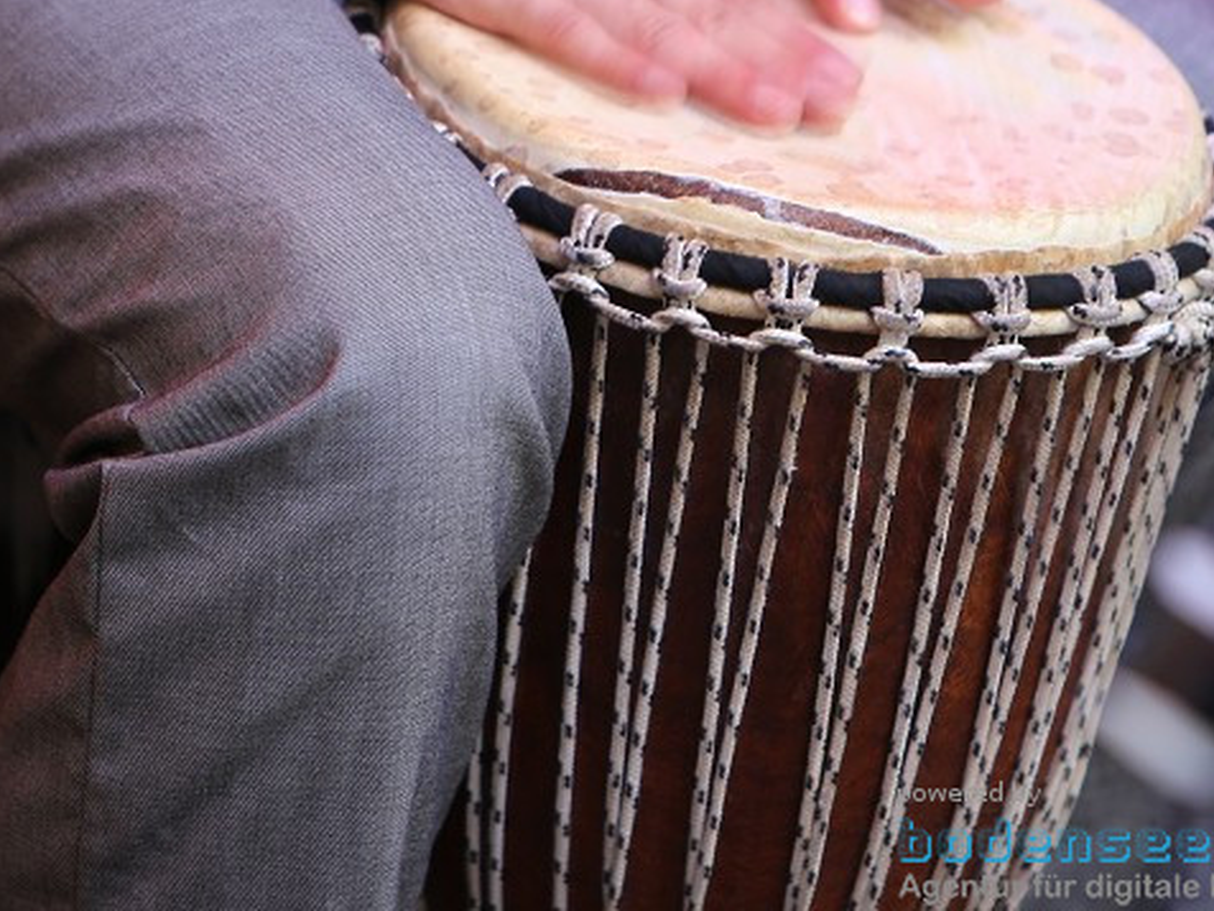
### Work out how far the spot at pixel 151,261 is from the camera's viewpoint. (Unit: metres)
1.29

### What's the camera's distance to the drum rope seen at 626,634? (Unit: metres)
1.36

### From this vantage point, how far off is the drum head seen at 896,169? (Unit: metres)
1.34

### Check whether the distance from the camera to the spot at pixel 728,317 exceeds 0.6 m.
yep

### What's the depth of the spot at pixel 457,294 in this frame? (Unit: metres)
1.27

